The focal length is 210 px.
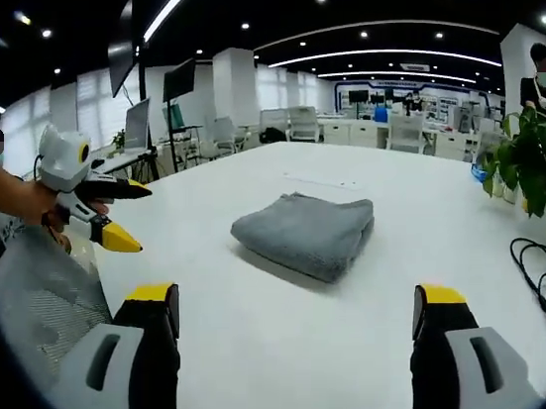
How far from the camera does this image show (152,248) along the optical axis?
0.361 metres

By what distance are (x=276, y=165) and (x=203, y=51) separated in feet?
16.079

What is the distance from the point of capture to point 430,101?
4352 millimetres

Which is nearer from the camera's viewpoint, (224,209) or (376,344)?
(376,344)

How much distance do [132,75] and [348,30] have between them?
490.8 centimetres

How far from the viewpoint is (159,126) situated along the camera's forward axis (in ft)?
13.502

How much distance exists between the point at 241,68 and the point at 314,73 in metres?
3.141

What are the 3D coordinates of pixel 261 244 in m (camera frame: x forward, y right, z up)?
(0.308, -0.018, -0.059)

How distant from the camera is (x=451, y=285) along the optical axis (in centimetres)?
19.2

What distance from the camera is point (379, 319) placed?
0.618 ft

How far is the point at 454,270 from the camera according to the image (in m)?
0.212

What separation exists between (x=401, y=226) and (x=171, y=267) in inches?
16.40

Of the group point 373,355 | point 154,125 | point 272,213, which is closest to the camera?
point 373,355

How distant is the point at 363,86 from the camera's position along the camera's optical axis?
554.9 cm

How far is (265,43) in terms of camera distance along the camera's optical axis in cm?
375.2

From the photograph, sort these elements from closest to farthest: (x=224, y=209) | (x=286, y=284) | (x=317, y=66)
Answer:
1. (x=286, y=284)
2. (x=224, y=209)
3. (x=317, y=66)

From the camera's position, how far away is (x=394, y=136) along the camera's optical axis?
88.34 inches

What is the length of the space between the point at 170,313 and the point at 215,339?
151 millimetres

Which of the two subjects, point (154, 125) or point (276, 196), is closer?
point (276, 196)

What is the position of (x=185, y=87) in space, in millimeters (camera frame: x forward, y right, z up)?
(1665, -863, 1103)

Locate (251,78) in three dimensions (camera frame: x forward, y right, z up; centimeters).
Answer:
(430.9, -57.0, 295.8)

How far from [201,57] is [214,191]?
5288mm

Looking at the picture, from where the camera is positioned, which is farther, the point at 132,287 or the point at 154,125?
the point at 154,125
